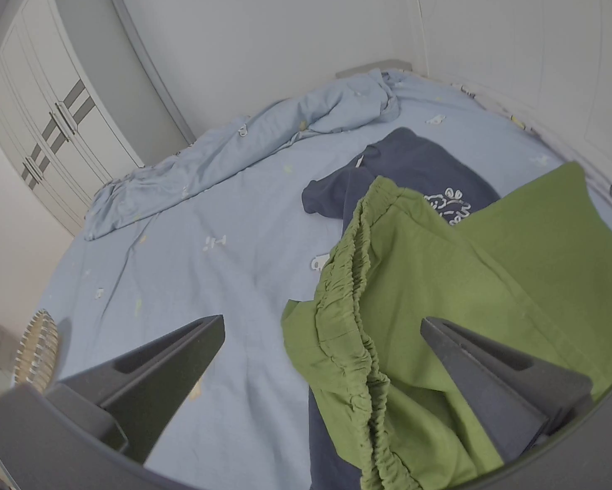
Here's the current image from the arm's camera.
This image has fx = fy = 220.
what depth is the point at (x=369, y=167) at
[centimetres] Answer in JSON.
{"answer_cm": 33.7}
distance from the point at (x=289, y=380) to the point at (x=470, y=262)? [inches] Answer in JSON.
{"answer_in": 7.9}
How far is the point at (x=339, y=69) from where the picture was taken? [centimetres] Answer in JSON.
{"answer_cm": 108.3}
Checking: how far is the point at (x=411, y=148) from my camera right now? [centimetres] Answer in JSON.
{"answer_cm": 32.5}
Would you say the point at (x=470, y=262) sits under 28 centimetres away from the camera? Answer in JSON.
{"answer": true}
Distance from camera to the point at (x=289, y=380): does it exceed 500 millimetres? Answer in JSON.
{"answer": false}
